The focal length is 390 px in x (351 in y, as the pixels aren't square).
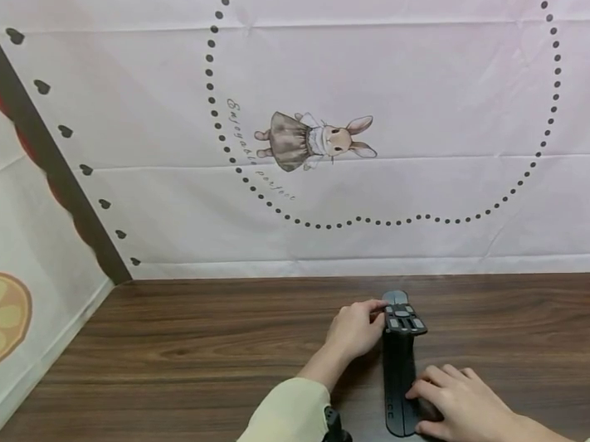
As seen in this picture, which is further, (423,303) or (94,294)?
(94,294)

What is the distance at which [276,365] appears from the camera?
57.7 cm

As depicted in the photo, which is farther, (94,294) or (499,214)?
(94,294)

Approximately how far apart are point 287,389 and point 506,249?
44.5cm

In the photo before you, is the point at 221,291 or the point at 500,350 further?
the point at 221,291

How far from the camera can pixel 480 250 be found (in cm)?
63.0

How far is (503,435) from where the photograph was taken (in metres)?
0.342

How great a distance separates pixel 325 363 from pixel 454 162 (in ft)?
1.226

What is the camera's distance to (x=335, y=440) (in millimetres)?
420

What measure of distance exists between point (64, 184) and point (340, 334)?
18.78 inches

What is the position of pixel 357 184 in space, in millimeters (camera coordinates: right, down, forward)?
(99, -66, 624)

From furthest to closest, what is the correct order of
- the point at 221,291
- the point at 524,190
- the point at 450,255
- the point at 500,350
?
the point at 221,291 > the point at 450,255 > the point at 524,190 > the point at 500,350

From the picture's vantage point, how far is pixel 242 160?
61.9cm

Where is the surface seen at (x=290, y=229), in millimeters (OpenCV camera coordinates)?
(-6, 17, 680)

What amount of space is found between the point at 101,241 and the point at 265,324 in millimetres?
318

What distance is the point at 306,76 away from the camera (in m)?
0.545

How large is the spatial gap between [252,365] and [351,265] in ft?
0.779

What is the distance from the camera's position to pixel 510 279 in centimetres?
63.9

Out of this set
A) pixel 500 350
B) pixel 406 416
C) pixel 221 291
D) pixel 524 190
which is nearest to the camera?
pixel 406 416

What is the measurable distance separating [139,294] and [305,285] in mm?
281

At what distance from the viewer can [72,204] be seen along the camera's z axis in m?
0.698

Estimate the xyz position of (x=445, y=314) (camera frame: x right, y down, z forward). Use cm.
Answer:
(23.6, 16.6, 58.9)

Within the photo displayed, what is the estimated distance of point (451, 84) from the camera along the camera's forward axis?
518mm
